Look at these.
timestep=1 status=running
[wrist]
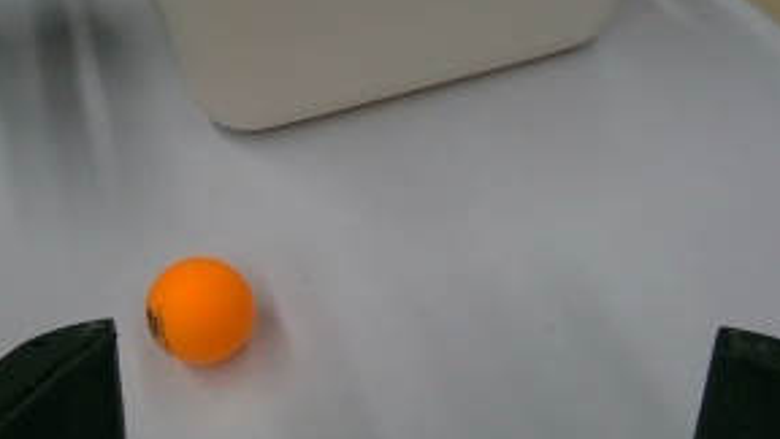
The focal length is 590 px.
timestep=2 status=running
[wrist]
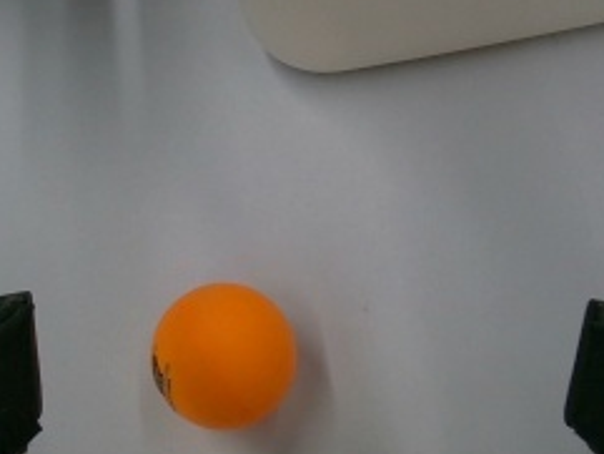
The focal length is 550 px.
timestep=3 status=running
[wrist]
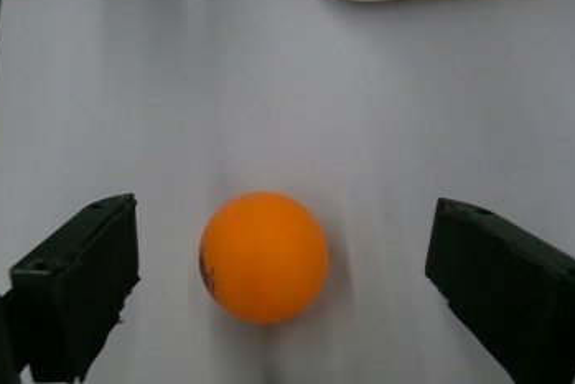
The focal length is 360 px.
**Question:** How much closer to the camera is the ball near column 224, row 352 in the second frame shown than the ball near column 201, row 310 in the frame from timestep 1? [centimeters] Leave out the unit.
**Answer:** 7.0

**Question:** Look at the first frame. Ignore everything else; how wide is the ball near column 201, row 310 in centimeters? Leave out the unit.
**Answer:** 3.8

